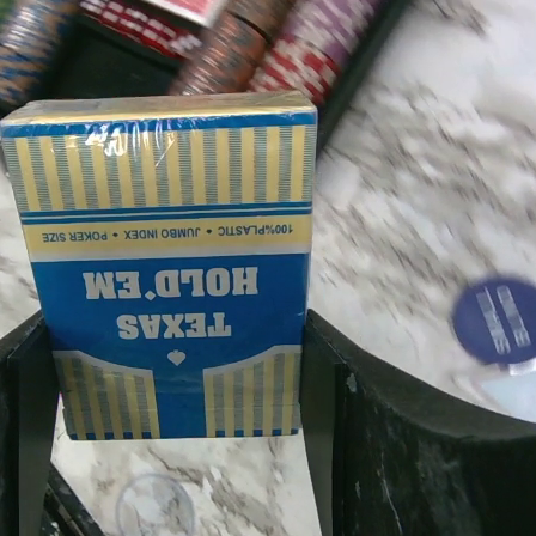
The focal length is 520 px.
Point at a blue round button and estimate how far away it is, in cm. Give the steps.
Location: (506, 321)
Edge pixels: (506, 278), (506, 364)
Apparent span = 364 − 278 = 86 px
True span ≈ 4.4 cm
Distance = focal length × true span / apparent span = 520 × 4.4 / 86 = 26.6 cm
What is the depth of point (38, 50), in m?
0.353
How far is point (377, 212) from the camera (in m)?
0.299
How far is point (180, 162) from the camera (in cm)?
10.7
